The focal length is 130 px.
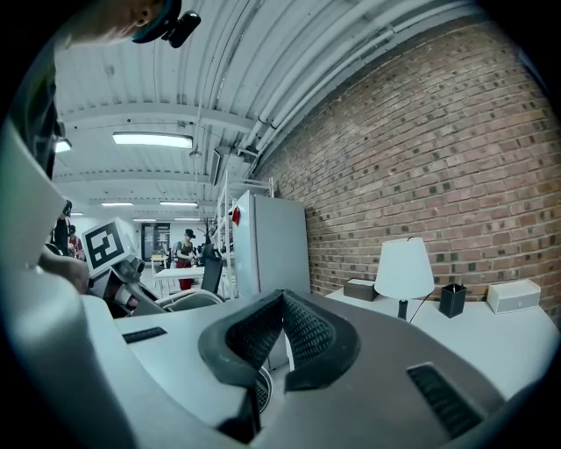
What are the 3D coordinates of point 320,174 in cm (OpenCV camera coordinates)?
(34.8, -45.8, 114.7)

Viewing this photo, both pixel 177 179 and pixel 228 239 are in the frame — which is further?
pixel 177 179

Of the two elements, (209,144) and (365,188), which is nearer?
(365,188)

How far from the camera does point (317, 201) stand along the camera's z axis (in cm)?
118.0

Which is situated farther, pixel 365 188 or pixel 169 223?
pixel 169 223

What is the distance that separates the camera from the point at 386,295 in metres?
0.328

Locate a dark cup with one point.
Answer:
(453, 301)

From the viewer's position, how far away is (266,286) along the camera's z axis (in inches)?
35.67

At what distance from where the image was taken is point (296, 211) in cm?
116.8

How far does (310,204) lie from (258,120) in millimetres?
1187

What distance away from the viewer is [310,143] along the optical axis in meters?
1.237

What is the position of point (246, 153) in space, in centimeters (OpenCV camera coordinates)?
(-56.6, -113.3, 189.9)

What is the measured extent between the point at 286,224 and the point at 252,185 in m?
0.847

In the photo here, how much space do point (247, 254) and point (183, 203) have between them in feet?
13.235

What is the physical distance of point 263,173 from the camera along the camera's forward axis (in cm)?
221.7

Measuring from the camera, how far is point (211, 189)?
3750mm

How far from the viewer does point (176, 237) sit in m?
4.157

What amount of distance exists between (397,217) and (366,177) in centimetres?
33.4
